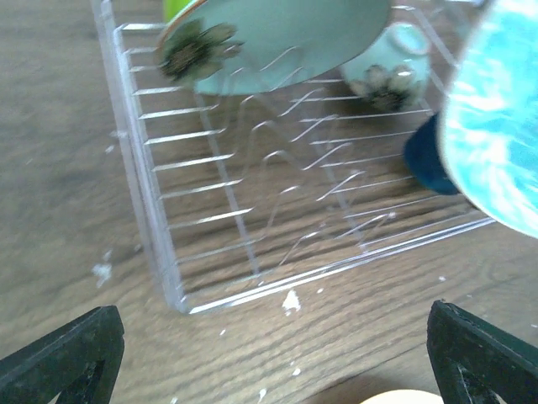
> Reading the photo right to left like a line of Arabic text, do you come to the muted teal plate at [488, 122] after or before the photo's centre?
before
> For the shortest reach from an image edge to the muted teal plate at [488, 122], should the arm enter from the right or left edge?
right
